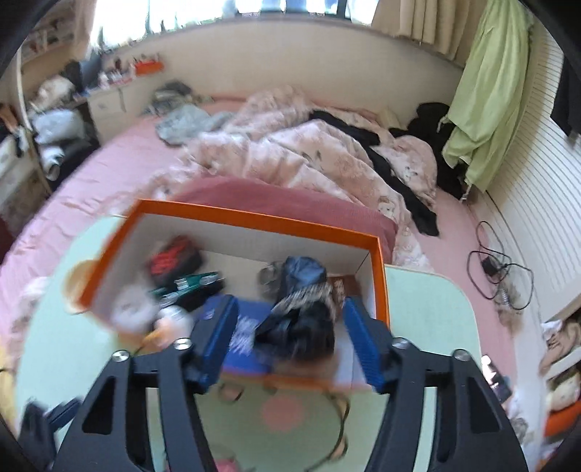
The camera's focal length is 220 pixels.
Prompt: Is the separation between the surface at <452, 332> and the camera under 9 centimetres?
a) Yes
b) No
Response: b

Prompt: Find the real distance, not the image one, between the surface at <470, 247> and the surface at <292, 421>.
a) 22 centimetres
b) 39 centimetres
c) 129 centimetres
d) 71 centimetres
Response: d

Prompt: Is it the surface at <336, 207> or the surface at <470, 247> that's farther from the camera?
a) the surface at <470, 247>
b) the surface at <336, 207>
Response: a

